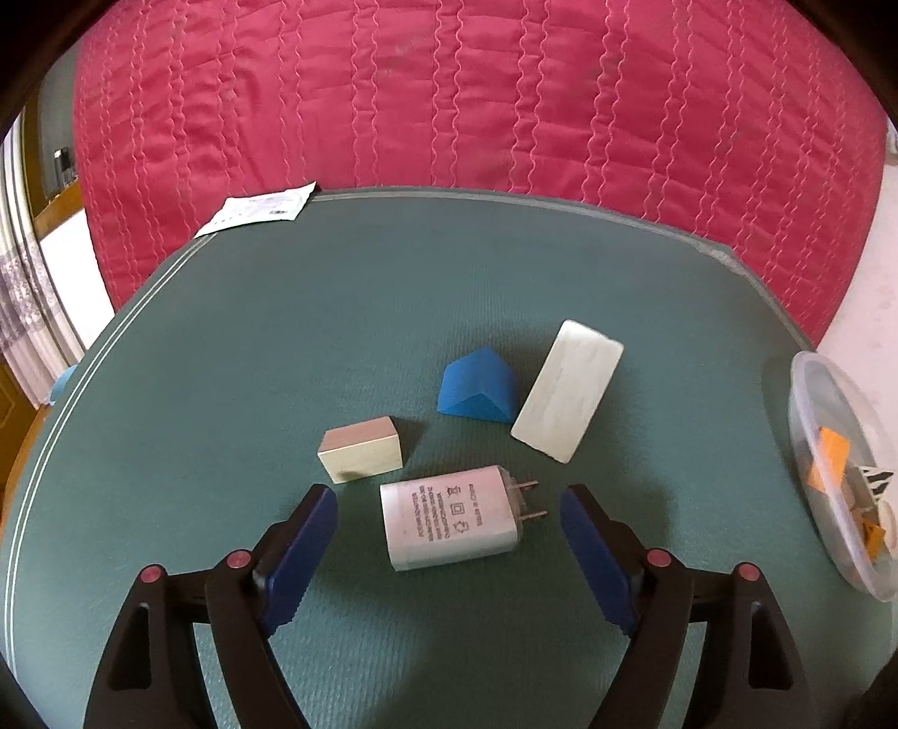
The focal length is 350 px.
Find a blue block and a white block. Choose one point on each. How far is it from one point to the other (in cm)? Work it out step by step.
Blue block: pixel (478, 388), depth ≈ 15.1 cm
White block: pixel (578, 368), depth ≈ 14.3 cm
Gap across the image ≈ 4.4 cm
Depth gap = 15.1 − 14.3 = 0.8 cm
Distance = √(gap across the image² + depth gap²) = √(4.4² + 0.8²) = 4.5 cm
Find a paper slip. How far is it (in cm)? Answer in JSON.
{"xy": [275, 206], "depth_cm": 33.8}
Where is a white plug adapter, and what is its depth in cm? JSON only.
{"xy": [466, 515], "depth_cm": 10.9}
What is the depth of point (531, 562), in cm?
11.9
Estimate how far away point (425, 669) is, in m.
0.091
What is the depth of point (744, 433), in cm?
16.0
